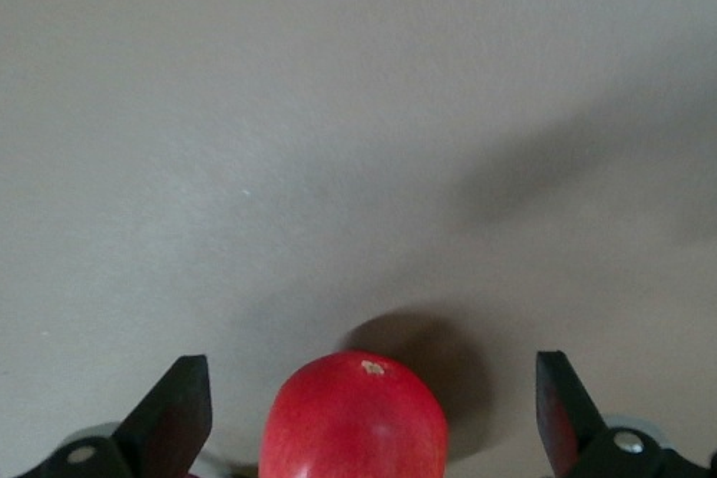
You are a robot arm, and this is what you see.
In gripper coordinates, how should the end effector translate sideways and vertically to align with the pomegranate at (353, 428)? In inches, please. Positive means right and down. [-0.4, 1.7]
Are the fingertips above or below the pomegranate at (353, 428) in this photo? above
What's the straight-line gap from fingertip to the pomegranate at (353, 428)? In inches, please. 2.2
